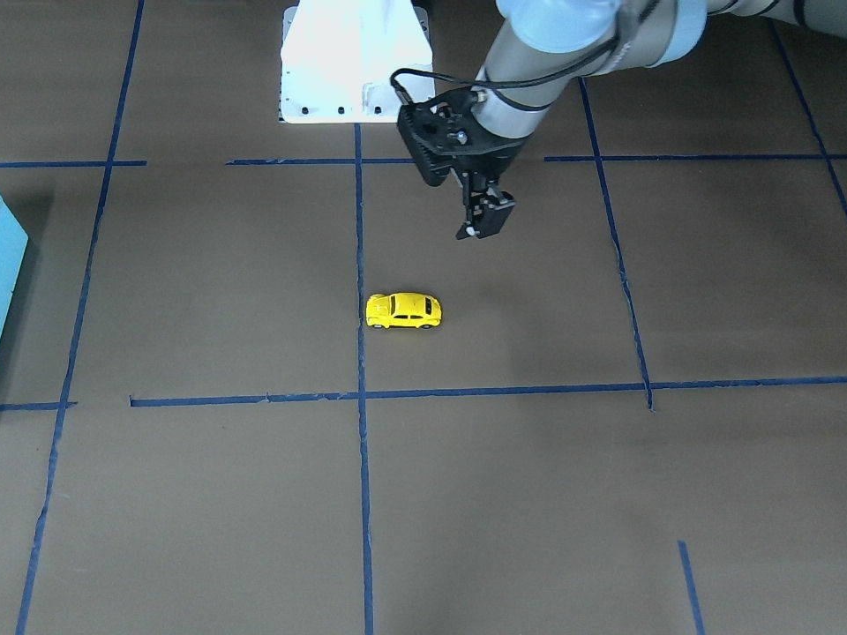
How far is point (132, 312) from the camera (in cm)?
86.9
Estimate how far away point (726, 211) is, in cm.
99.1
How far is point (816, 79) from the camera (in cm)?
112.2
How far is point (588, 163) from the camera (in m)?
1.015
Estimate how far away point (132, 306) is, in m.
0.873
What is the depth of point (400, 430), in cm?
81.4
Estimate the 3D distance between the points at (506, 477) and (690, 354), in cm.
33.0
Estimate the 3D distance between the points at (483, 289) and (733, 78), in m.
0.663
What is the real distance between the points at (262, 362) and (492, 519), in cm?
37.2
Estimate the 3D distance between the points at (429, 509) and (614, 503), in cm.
24.0
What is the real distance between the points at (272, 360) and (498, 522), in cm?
37.1
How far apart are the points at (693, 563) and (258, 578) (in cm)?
53.6
